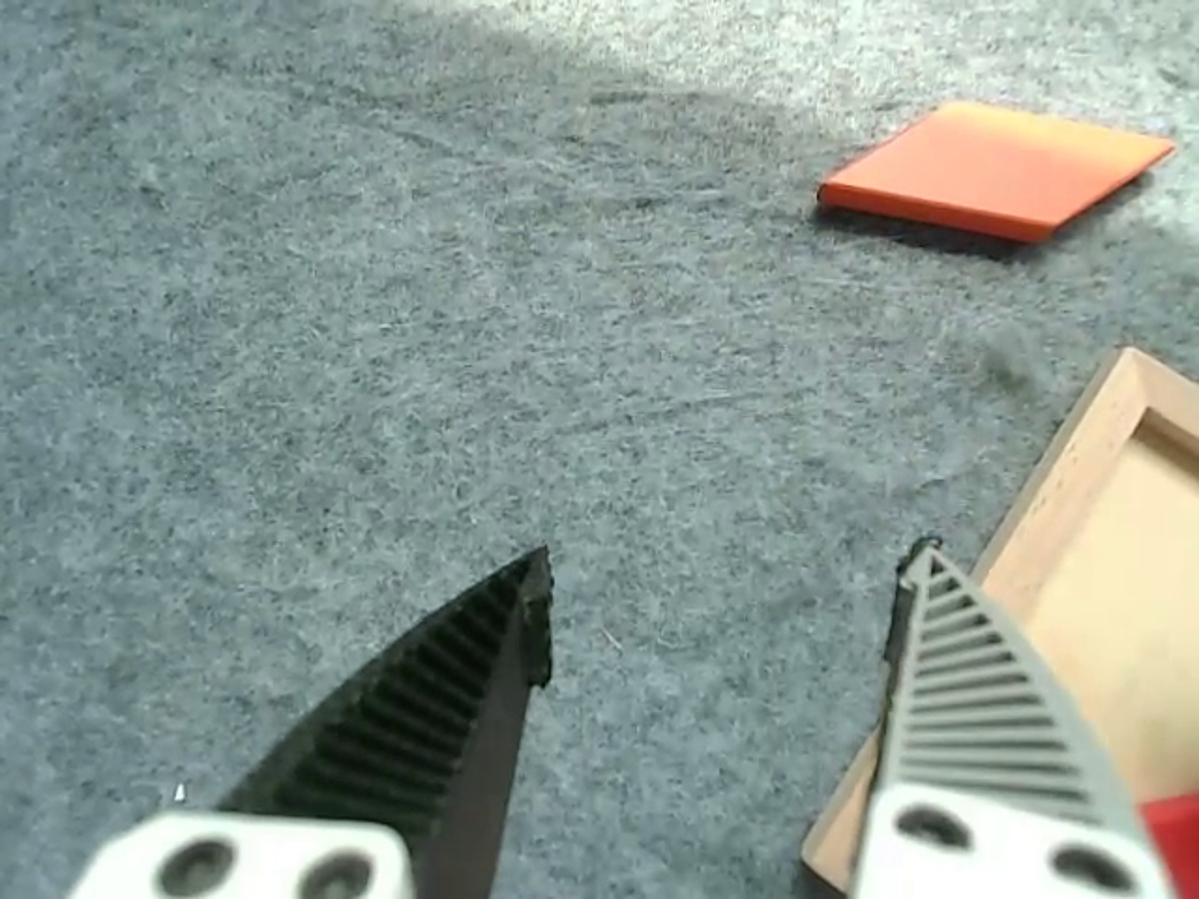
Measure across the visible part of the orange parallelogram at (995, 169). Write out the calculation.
True size ≈ 2.7 cm
Opposite edges: (984, 235), (1006, 110)
Size in pixels = √((1006 − 984)² + (235 − 110)²) = 127 px
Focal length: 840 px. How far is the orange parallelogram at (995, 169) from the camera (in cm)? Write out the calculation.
Depth = focal length × true size ÷ size in pixels = 840 × 2.7 ÷ 127 = 17.9 cm
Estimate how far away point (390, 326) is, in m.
0.18
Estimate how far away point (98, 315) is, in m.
0.19
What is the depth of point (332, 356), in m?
0.18
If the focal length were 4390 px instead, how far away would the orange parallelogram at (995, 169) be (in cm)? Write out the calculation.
Depth = focal length × true size ÷ size in pixels = 4390 × 2.7 ÷ 127 = 93.3 cm
